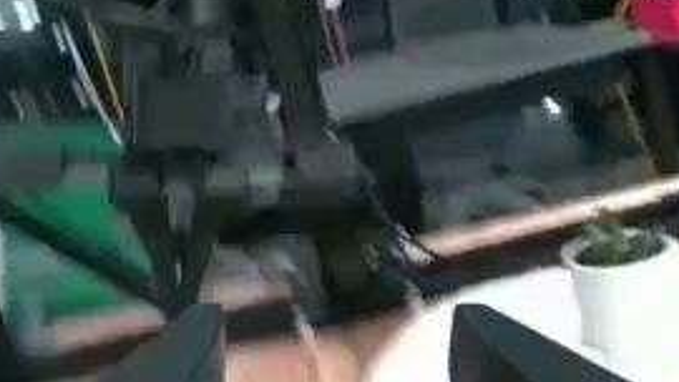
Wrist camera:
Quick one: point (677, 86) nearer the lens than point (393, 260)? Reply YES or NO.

NO

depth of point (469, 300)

approximately 75.9 centimetres

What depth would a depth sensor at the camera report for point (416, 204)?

approximately 113.1 centimetres

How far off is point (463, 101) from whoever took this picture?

approximately 109.6 centimetres

